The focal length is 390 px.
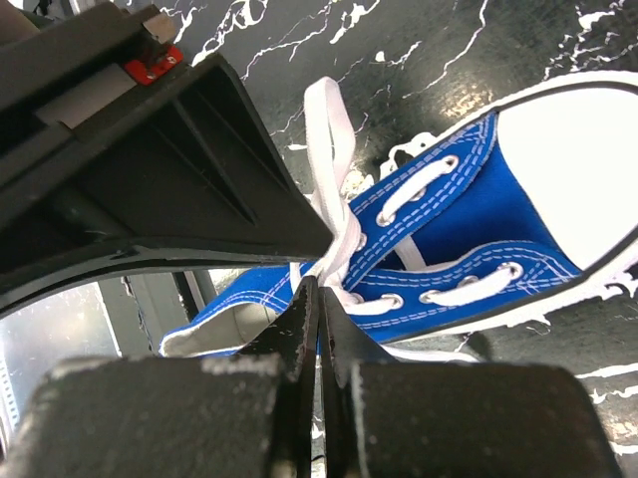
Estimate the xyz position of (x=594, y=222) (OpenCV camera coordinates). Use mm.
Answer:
(97, -7, 138)

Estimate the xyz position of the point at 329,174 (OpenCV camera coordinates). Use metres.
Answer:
(0.002, -0.027, 0.151)

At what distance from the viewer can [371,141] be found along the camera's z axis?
0.23 m

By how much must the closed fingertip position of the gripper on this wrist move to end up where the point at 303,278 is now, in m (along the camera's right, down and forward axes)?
(-0.006, -0.006, 0.002)

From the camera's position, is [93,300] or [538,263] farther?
[93,300]

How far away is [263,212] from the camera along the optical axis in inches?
5.25

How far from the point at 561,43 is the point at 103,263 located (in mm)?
200

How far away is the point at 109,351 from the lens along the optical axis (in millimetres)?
408

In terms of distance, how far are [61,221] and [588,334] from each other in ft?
0.67

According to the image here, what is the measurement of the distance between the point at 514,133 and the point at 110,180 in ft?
0.46

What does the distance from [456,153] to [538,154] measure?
3.0cm

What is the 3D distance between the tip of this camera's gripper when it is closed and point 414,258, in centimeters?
5.0

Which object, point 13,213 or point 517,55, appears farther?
point 517,55

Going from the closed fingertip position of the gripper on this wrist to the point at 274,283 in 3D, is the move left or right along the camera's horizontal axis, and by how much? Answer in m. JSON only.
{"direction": "left", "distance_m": 0.022}

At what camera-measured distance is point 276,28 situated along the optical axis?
0.26 meters

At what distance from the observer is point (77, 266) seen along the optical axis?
0.299 ft

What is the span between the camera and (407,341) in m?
0.22

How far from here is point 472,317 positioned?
0.579 ft

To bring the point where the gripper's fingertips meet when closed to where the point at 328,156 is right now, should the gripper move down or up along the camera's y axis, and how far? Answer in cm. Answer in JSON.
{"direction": "up", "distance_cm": 5.3}

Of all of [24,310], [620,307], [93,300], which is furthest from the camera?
[24,310]

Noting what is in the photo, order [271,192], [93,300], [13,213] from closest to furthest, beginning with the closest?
[13,213], [271,192], [93,300]

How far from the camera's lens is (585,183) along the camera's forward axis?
0.14 m

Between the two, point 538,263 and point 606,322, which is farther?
point 606,322

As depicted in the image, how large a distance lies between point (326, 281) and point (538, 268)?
0.271 ft

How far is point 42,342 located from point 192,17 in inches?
17.76

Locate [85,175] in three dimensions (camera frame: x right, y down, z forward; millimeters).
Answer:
(-61, -17, 99)

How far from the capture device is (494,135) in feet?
0.49
